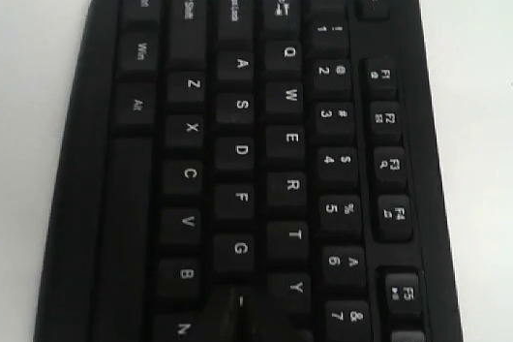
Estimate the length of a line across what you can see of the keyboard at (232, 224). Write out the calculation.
True size ≈ 14.3 cm
Endpoints: (50, 219), (447, 230)
Size in the image = √((447 - 50)² + (230 - 219)²) = 397 px
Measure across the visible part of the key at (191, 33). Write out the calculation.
True size ≈ 1.4 cm
Endpoints: (171, 33), (207, 34)
Size in the image = √((207 - 171)² + (34 - 33)²) = 36 px
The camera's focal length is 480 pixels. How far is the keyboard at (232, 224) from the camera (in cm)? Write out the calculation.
Depth = focal length × true size / size in the image = 480 × 14.3 / 397 = 17.3 cm
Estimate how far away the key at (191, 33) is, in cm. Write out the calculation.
Depth = focal length × true size / size in the image = 480 × 1.4 / 36 = 18.7 cm
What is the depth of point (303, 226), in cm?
16.7
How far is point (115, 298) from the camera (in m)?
0.162
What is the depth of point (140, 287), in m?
0.162
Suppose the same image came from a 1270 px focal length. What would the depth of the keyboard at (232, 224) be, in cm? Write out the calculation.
Depth = focal length × true size / size in the image = 1270 × 14.3 / 397 = 45.7 cm
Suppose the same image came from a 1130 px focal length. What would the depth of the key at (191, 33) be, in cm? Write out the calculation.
Depth = focal length × true size / size in the image = 1130 × 1.4 / 36 = 43.9 cm
